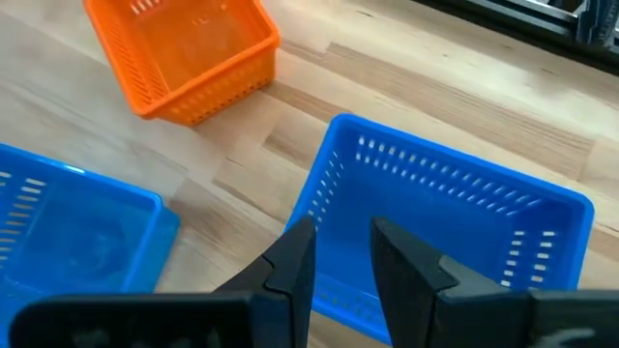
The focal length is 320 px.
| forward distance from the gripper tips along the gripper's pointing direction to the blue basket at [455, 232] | 10 centimetres |
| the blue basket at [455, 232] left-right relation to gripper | right |
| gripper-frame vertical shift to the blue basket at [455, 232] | 6 centimetres down |
